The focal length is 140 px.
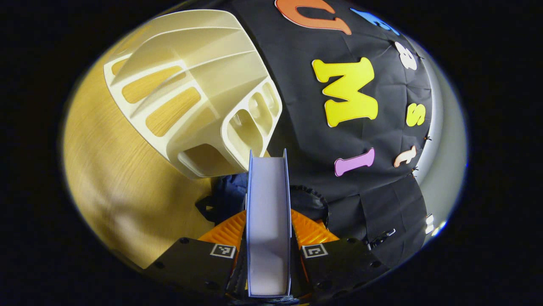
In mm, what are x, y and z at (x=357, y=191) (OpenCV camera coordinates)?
(645, 313, 814)

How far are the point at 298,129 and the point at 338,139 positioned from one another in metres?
0.207

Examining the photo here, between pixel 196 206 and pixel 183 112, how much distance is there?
203mm

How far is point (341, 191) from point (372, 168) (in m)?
0.279

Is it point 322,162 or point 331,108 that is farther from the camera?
point 322,162

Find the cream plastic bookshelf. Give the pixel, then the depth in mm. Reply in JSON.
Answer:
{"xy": [191, 89], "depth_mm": 232}

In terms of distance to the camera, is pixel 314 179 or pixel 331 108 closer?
pixel 331 108

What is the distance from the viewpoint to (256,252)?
0.259 ft

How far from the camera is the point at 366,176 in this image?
2.382 ft

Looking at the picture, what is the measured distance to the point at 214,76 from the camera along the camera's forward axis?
24.9cm

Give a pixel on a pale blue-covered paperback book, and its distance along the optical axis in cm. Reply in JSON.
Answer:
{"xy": [268, 221], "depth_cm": 9.8}

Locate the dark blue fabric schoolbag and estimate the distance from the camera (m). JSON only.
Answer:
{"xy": [227, 196], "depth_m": 0.270}

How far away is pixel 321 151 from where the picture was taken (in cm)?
63.3

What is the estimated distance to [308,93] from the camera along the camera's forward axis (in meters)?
0.472

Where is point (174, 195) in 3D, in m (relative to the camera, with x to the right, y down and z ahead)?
(-0.152, 0.073, 0.164)

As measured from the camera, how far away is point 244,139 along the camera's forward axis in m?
0.238

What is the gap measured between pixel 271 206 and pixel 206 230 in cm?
19.5

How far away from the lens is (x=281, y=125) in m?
0.556

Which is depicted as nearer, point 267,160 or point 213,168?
point 267,160

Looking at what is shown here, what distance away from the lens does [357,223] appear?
0.718 m
